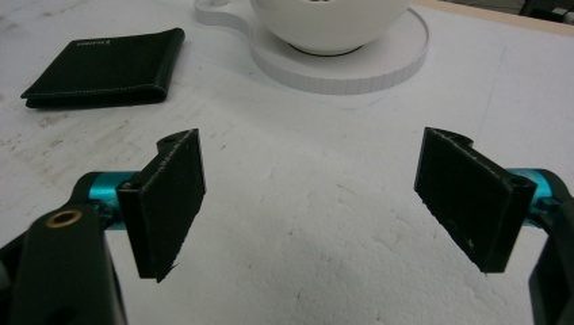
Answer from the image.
The camera's distance to the point at x=270, y=54 comes out to 25 cm.
The photo places the white bowl at x=329, y=23 at a depth of 20 cm.
Out of the black wallet at x=104, y=65 and the point at x=275, y=240, the one further from the camera is the black wallet at x=104, y=65.
The real-world distance between the white bowl at x=329, y=23 and the black wallet at x=104, y=65 is approximately 19 cm.
Of the point at x=160, y=83 and the point at x=39, y=289, the one nearer the lens is the point at x=39, y=289.
The point at x=62, y=224 has a depth from the camera of 6 cm.
